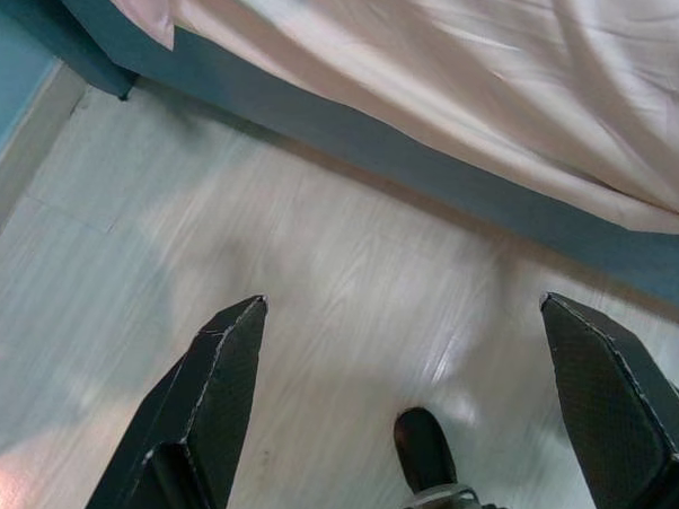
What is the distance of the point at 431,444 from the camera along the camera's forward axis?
613 mm

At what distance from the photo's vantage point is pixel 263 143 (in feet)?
2.393

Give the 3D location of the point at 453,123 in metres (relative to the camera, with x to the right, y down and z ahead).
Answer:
(0.089, -0.101, 0.347)

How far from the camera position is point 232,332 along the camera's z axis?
9.1 centimetres

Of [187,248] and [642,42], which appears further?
[187,248]

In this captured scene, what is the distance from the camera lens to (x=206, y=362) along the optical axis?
0.267 feet

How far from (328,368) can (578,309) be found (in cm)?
58.8

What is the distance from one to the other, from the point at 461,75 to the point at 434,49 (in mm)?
26

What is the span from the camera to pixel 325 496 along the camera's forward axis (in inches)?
25.07

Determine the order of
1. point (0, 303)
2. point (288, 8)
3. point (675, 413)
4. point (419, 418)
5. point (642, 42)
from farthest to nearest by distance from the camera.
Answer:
point (0, 303) > point (419, 418) > point (288, 8) > point (642, 42) > point (675, 413)

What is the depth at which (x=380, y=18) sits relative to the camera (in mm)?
299

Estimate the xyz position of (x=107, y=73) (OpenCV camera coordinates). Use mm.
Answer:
(-361, -282, 707)

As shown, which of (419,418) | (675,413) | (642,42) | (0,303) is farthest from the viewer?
(0,303)

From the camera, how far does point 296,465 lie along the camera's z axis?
64.5 centimetres

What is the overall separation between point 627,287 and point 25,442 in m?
0.903

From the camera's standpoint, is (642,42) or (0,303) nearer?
(642,42)

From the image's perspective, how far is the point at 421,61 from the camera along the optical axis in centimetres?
31.3

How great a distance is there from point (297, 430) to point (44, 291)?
0.455m

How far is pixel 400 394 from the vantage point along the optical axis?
0.647m

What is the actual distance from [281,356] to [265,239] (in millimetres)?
177

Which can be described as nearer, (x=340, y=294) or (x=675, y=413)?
(x=675, y=413)

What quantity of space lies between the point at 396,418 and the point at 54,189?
661 millimetres

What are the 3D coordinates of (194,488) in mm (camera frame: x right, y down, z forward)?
(-23, 38, 73)
